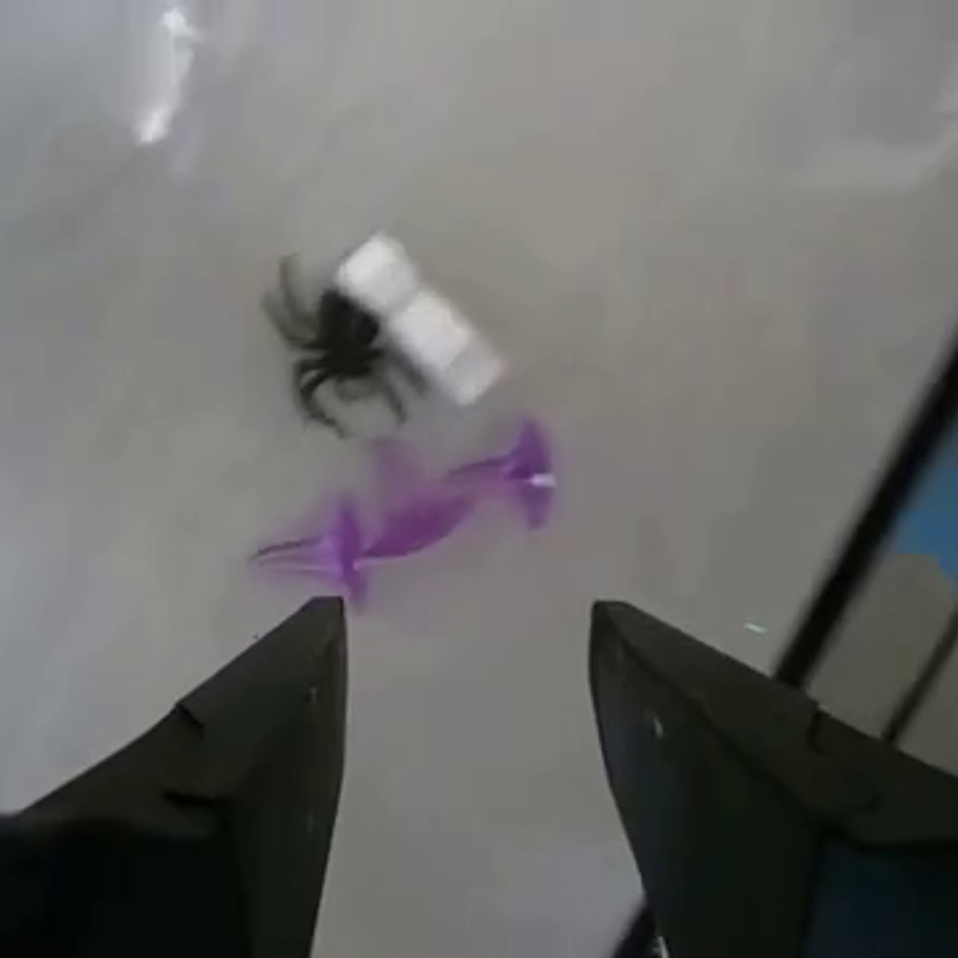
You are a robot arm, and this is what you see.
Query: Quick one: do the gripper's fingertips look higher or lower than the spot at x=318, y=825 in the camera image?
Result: Higher.
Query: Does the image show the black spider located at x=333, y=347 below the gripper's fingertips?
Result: No.
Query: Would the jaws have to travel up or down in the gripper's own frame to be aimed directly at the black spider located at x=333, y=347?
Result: Up.
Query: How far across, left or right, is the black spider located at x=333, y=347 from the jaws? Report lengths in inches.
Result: Left 0.8 in.
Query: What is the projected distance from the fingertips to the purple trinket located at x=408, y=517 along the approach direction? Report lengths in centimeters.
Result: 7.1 cm.
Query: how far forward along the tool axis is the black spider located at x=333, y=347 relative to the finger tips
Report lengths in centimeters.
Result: 6.2 cm.
